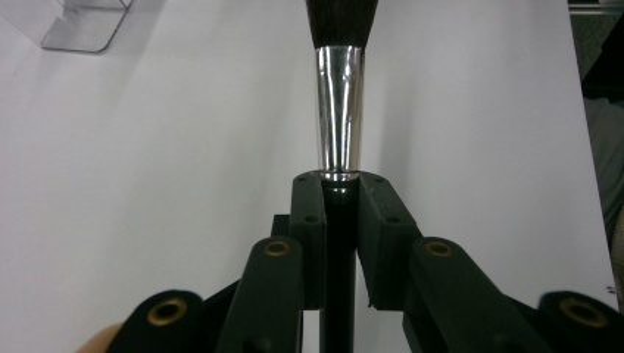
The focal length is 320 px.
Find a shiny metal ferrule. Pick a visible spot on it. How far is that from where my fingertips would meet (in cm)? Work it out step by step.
Where the fingertips would meet: pixel (338, 197), depth: about 11.4 cm
Shiny metal ferrule: pixel (339, 59), depth: about 8.2 cm
Forward = object depth - fingertip depth = 8.2 - 11.4 = -3.2 cm
Right of the fingertips: about -0.3 cm
Down from the fingertips: about -3.7 cm
Total distance = sqrt(forward^2 + right^2 + down^2) = sqrt((-3.2)^2 + (-0.3)^2 + (-3.7)^2) = 4.9 cm
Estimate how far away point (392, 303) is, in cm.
7.0
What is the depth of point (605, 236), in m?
0.146
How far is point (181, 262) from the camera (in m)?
0.162
